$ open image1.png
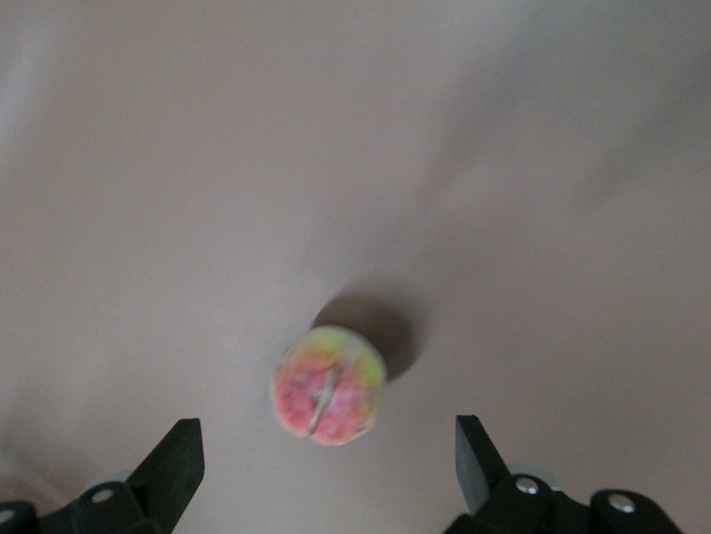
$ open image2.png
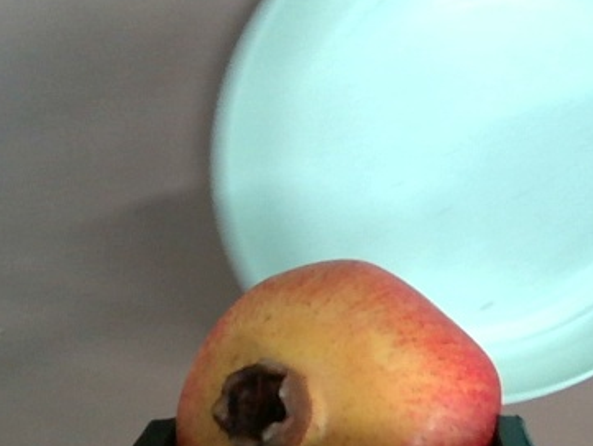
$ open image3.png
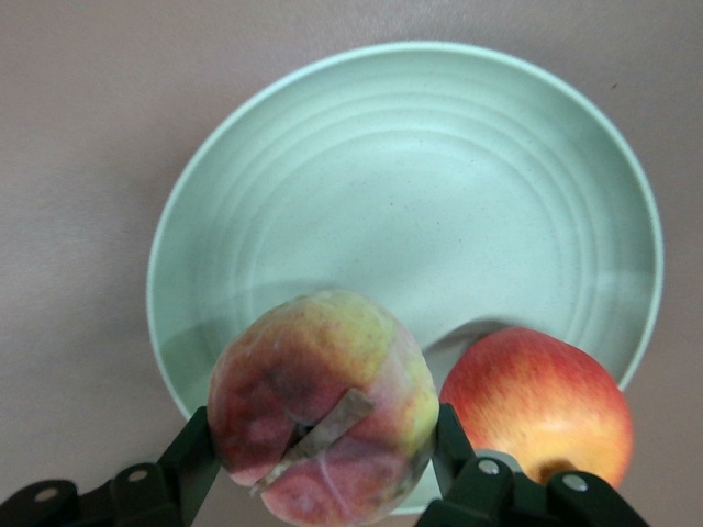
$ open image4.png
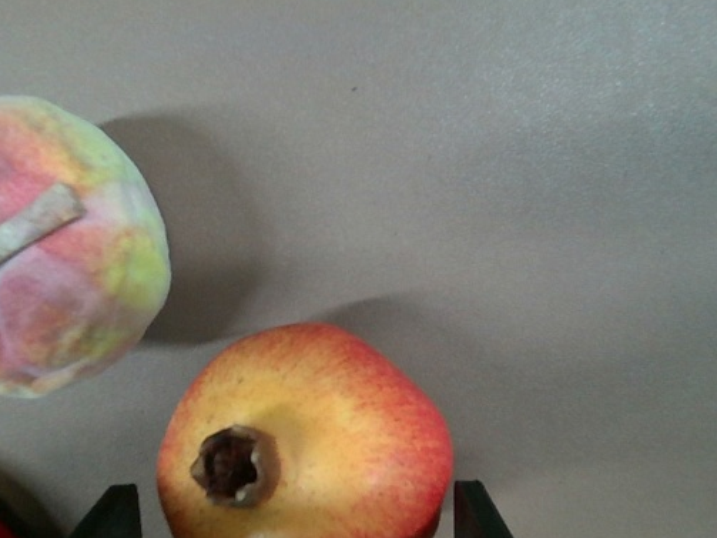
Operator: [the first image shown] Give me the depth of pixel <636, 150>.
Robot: 23.7 cm
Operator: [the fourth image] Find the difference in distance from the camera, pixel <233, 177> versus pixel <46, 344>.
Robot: 5.1 cm
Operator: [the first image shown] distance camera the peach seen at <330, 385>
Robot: 26.8 cm
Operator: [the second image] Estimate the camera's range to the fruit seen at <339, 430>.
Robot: 12.7 cm
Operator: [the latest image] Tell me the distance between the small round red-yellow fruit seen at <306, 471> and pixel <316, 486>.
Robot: 0.4 cm
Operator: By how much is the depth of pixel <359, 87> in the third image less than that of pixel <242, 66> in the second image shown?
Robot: 7.2 cm
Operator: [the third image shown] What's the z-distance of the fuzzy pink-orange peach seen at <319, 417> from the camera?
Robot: 11.9 cm
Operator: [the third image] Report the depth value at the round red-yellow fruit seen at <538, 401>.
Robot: 16.2 cm
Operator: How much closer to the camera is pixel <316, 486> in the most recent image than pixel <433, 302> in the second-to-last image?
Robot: 9.7 cm
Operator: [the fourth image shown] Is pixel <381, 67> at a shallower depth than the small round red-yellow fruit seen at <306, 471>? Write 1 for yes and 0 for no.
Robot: 0
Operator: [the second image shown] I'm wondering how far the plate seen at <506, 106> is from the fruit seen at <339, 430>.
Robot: 18.4 cm
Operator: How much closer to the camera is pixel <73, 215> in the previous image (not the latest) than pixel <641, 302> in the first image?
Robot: 6.9 cm
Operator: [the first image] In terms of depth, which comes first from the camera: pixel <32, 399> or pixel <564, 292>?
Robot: pixel <564, 292>
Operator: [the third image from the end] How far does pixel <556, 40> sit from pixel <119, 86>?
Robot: 18.0 cm
